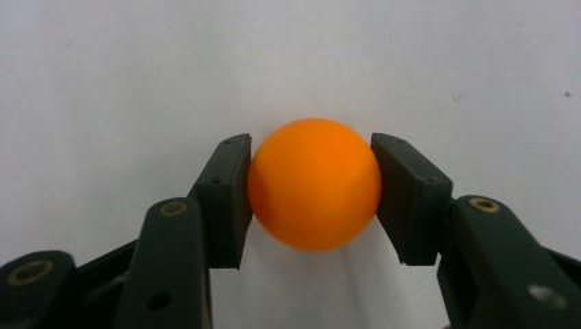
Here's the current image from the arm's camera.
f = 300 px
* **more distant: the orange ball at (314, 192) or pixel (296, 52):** pixel (296, 52)
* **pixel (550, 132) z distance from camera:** 11.6 centimeters
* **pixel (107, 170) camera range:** 11.0 centimeters
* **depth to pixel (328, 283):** 11.0 centimeters
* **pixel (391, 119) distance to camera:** 11.5 centimeters
